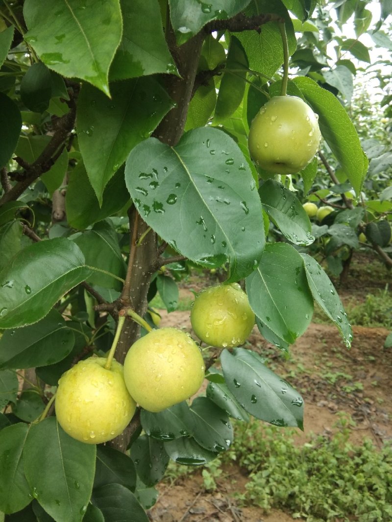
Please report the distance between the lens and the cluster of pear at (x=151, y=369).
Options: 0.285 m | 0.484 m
0.484 m
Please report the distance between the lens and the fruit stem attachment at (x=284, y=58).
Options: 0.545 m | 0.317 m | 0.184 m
0.545 m
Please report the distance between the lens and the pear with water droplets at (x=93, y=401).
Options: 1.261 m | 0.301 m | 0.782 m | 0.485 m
0.485 m
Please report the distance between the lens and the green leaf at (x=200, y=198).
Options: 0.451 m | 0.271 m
0.451 m
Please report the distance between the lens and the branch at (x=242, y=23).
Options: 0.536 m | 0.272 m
0.536 m
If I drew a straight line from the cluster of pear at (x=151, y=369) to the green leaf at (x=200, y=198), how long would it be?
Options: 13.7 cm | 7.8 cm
13.7 cm
